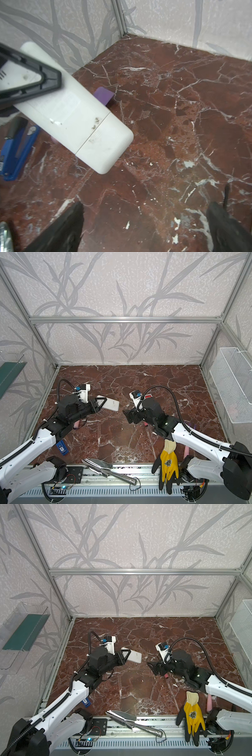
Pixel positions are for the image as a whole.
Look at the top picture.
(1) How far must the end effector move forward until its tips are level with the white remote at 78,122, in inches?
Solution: 2.5in.
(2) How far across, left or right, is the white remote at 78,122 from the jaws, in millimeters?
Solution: Left: 61mm.
